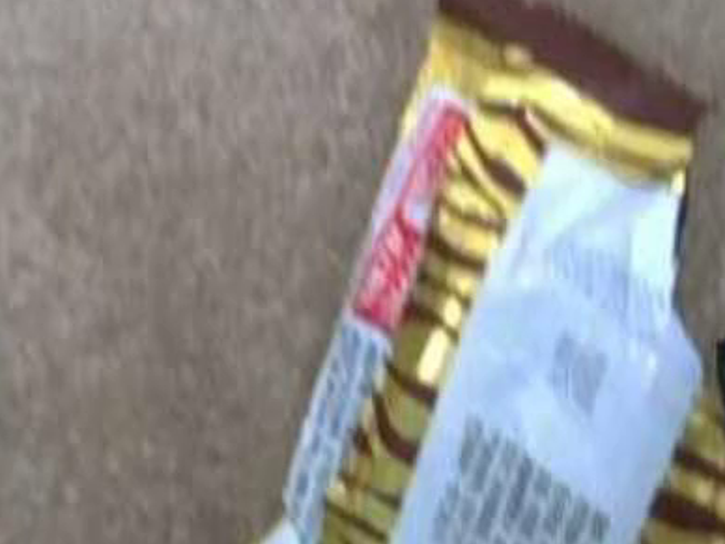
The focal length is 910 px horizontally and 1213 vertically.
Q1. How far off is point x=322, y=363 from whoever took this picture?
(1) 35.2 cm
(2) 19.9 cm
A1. 2

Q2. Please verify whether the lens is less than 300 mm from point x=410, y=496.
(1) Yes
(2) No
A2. 1

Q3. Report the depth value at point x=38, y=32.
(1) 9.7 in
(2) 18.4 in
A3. 1

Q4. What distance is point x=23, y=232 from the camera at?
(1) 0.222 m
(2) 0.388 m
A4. 1

